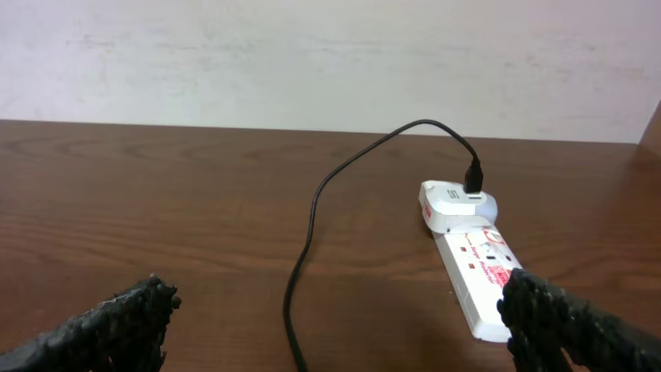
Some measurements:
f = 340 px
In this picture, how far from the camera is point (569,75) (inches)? 22.1 inches.
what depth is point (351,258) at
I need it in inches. 13.3 inches.
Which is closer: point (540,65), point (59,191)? Point (59,191).
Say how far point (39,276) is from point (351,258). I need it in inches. 11.6 inches.
